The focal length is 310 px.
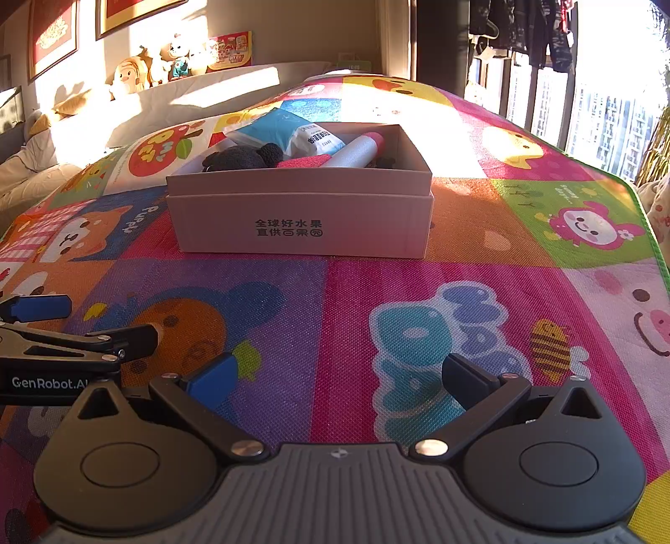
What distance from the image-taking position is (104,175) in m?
0.413

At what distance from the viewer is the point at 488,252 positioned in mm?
238

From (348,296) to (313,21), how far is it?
1607 millimetres

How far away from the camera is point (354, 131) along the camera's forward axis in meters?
0.343

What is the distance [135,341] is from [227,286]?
7.9cm

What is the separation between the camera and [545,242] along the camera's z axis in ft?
0.835

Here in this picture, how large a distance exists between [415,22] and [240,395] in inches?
47.96

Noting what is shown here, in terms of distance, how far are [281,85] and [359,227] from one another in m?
1.297

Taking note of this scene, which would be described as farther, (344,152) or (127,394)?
(344,152)

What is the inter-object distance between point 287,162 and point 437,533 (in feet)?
0.798

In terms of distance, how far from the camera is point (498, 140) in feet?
1.384

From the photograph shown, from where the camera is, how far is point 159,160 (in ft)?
1.334

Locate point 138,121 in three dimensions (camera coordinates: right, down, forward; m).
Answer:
(-1.038, -0.832, 1.209)

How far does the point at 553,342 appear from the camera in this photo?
0.161 meters

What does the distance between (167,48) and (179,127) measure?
1.376 m

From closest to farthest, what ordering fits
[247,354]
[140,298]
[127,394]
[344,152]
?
[127,394] < [247,354] < [140,298] < [344,152]

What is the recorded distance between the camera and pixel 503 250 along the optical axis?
9.52 inches

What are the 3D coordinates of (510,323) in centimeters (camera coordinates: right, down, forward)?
(10.8, 2.6, 17.5)

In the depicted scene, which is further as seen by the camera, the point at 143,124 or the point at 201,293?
the point at 143,124

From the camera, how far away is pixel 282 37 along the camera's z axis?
1.180 meters

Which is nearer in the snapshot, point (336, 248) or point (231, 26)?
point (336, 248)

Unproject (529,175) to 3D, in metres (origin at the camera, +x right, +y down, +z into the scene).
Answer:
(0.272, -0.154, 0.367)

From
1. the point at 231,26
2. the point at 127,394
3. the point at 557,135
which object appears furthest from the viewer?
the point at 557,135
